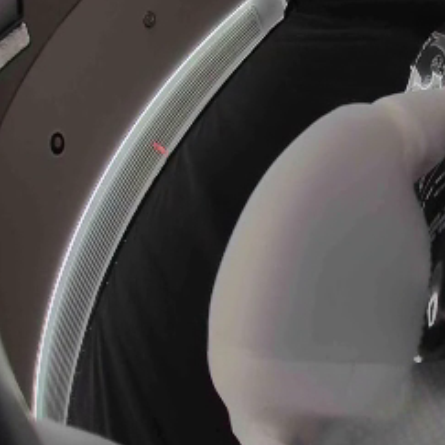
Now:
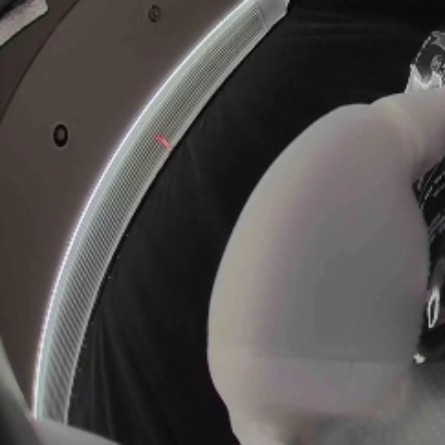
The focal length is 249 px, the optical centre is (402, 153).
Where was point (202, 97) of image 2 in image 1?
[199, 103]
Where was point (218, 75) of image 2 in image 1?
[215, 81]
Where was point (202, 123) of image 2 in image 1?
[198, 129]
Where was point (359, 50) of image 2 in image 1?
[357, 57]
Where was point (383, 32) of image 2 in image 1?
[382, 38]
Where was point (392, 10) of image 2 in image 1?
[392, 15]
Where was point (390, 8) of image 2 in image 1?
[390, 13]
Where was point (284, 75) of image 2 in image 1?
[281, 83]
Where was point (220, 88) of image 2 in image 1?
[217, 94]
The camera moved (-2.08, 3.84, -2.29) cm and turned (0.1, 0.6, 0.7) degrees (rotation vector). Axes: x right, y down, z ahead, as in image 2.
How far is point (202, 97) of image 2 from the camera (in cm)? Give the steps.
In image 1: (199, 103)
Lens distortion: too large to triangulate
Estimated depth ≈ 98.3 cm
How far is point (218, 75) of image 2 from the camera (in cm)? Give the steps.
In image 1: (215, 81)
Lens distortion: too large to triangulate
Estimated depth ≈ 104.9 cm
